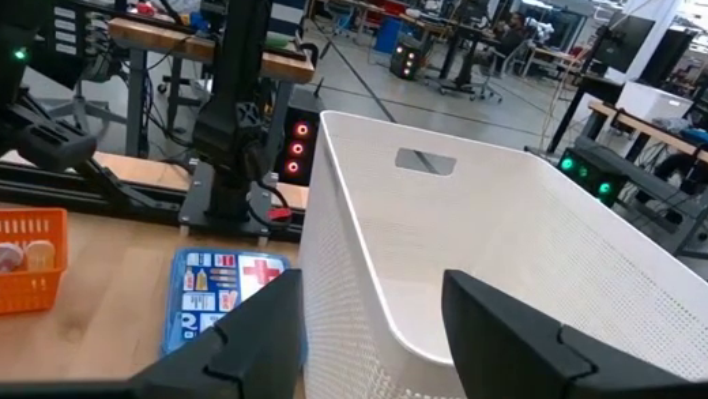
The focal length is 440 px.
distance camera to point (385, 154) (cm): 52.8
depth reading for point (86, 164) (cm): 53.4
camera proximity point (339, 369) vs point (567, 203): point (339, 369)
